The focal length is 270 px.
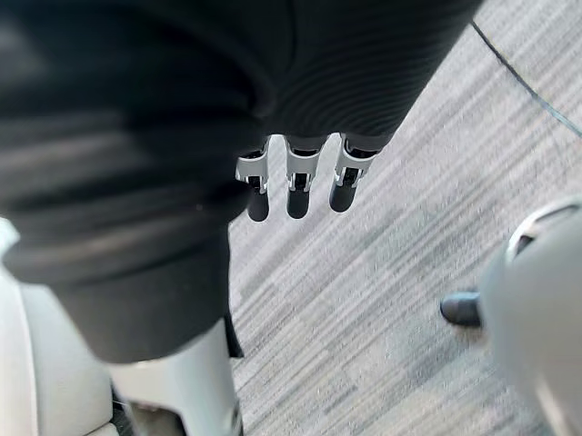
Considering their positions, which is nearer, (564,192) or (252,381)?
(564,192)

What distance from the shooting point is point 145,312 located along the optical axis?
5.8 centimetres

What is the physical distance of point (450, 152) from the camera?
1.760 feet

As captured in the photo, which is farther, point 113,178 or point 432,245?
point 432,245

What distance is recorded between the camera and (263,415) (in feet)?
2.22

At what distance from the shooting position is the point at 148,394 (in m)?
0.06

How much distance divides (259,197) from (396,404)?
0.58 meters

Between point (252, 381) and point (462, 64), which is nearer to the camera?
point (462, 64)

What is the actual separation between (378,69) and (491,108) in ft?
2.00

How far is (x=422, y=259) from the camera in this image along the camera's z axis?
54.3 cm

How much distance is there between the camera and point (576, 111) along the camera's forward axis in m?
0.45

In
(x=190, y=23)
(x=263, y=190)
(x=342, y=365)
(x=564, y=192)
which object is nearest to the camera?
(x=190, y=23)

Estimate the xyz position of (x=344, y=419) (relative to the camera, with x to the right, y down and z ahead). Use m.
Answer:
(0.130, 0.404, 0.587)

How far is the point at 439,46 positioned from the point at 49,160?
82 mm

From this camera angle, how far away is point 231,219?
0.219 feet

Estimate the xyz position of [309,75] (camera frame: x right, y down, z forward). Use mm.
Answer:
(6, -34, 61)

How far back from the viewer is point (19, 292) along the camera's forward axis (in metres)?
0.59

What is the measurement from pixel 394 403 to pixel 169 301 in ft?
2.08

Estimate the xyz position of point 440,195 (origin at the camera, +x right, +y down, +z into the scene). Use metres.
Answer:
(0.307, -0.066, 0.538)

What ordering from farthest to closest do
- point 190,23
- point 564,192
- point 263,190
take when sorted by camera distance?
1. point 564,192
2. point 263,190
3. point 190,23

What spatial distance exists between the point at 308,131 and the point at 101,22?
0.06 metres

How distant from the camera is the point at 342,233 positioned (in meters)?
0.62

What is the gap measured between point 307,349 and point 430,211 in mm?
401
